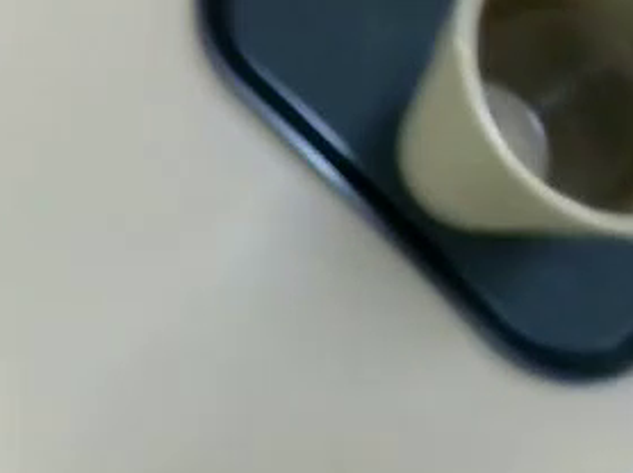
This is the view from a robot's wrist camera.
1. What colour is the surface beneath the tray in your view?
The surface is a pale greyish white.
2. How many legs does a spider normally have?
A spider normally has eight legs.
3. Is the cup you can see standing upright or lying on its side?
The cup is standing upright.
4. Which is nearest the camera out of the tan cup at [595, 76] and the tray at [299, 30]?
tan cup
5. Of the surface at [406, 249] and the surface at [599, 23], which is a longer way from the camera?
surface at [406, 249]
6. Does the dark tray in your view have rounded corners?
Yes, the corners of the tray are rounded.
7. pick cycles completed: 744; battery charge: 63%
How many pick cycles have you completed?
I have completed 744 pick cycles.
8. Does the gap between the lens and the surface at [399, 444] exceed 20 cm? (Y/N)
Y
